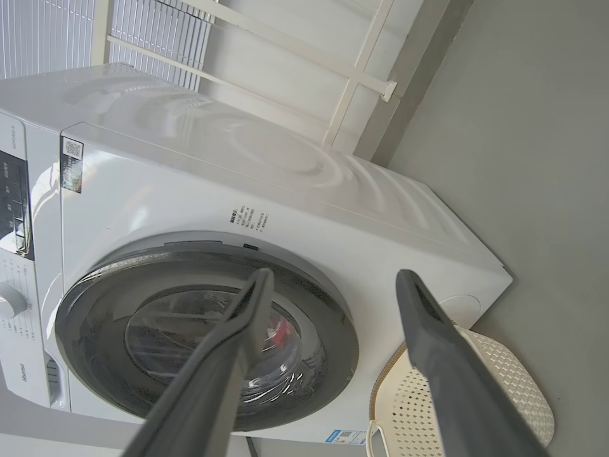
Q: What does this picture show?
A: A sideways view of a white front-loading washing machine with a perforated cream basket on the floor next to it, seen past two open gripper fingers.
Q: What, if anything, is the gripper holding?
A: The gripper isn't holding anything; its fingers are open and empty.
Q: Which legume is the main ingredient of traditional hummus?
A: Chickpeas
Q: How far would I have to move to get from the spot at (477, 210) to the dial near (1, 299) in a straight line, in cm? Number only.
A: 86.1
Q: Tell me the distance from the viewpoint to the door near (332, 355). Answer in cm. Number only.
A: 52.1
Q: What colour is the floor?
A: Grey
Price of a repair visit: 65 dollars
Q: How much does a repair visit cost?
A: A repair visit costs 65 dollars.
